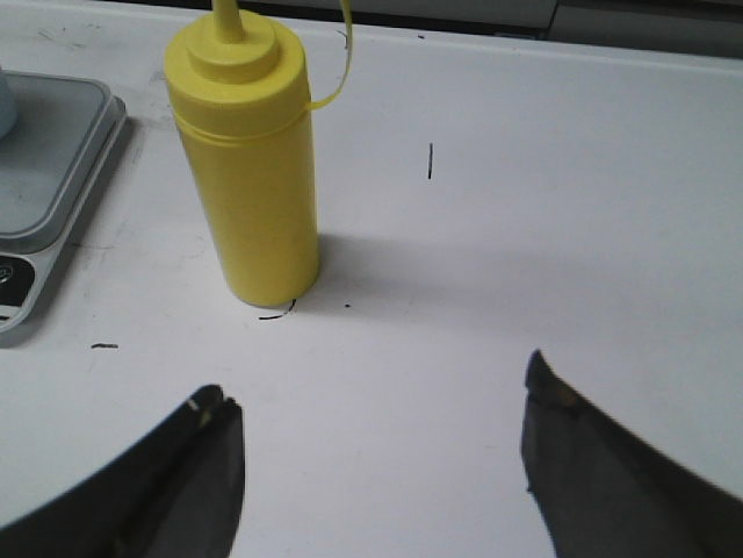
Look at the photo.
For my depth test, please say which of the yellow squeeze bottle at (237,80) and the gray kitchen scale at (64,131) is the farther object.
the gray kitchen scale
